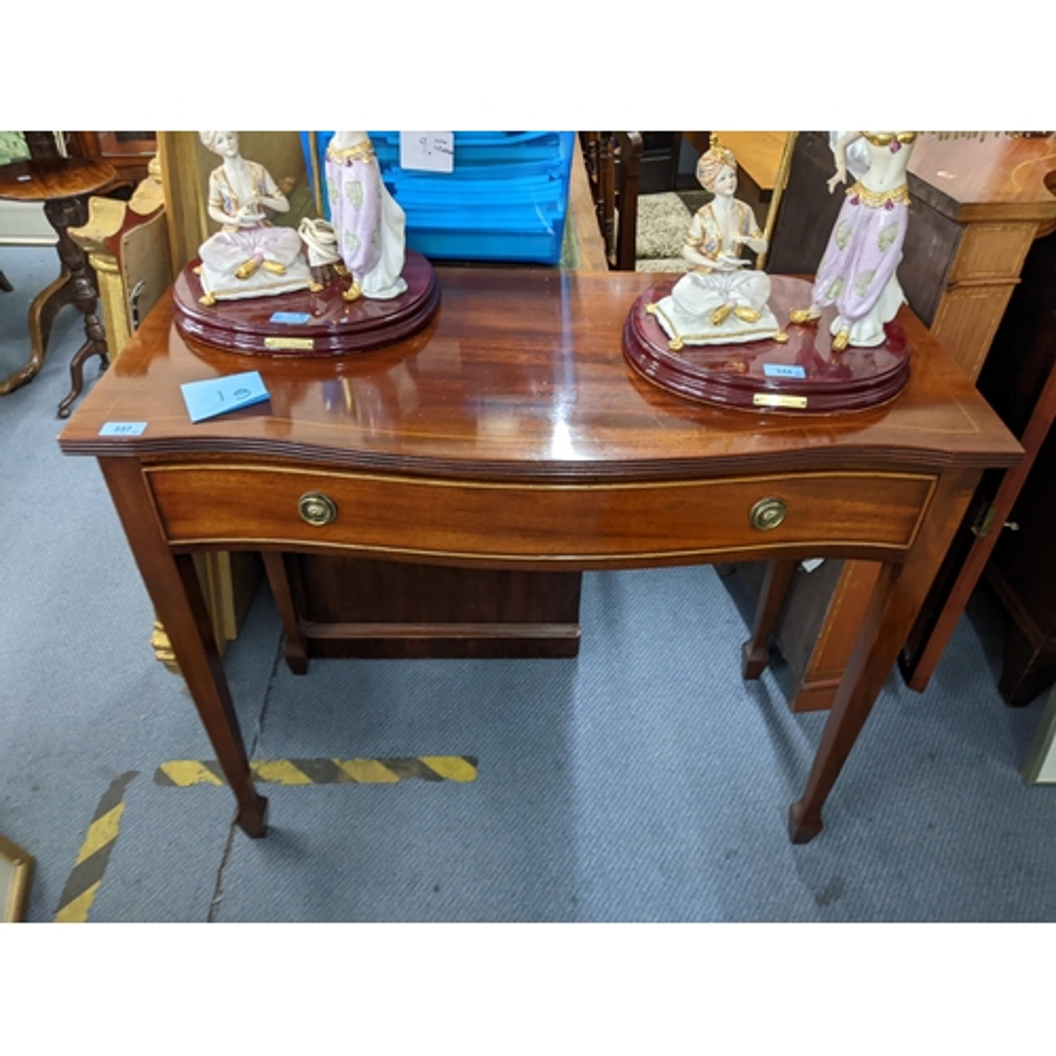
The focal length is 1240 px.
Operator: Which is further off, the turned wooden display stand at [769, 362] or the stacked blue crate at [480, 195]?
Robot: the stacked blue crate
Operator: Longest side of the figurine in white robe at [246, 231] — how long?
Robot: 18 centimetres
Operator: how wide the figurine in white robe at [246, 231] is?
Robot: 10 centimetres
